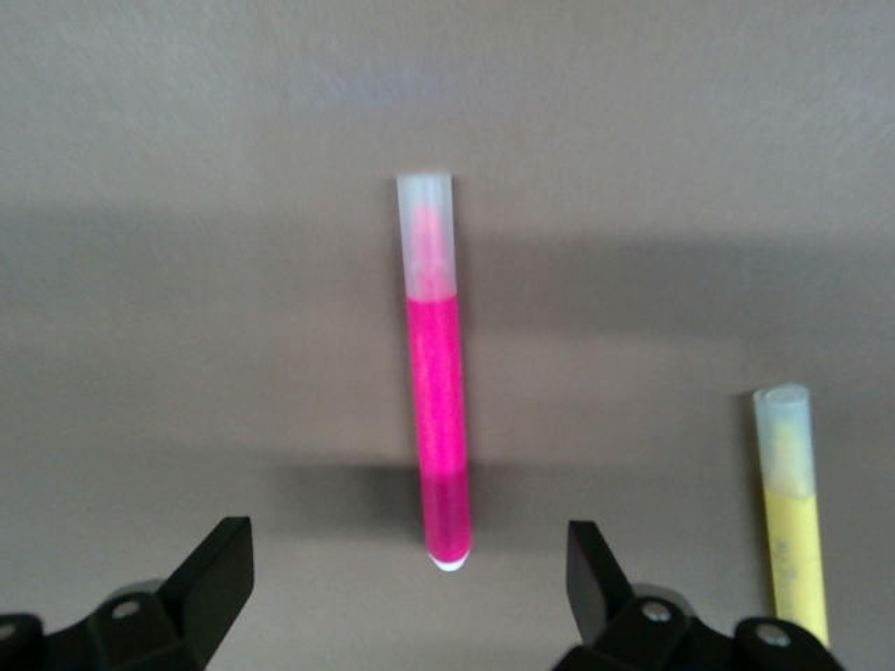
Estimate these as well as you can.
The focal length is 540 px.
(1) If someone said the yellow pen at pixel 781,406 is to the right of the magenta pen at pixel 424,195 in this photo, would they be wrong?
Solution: No.
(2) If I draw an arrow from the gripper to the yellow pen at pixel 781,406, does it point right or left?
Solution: Right.
